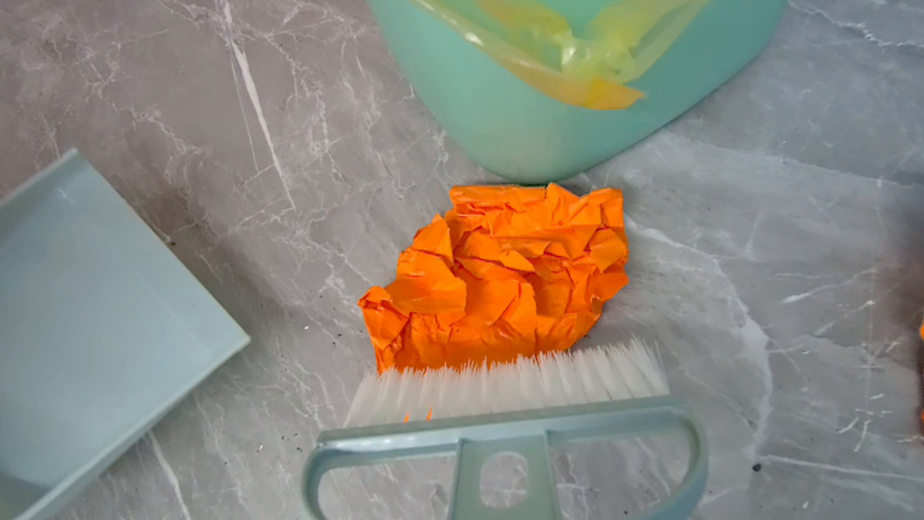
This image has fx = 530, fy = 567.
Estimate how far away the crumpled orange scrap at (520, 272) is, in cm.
23.3
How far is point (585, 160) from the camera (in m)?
0.24
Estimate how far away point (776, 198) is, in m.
0.24
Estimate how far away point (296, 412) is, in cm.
23.3
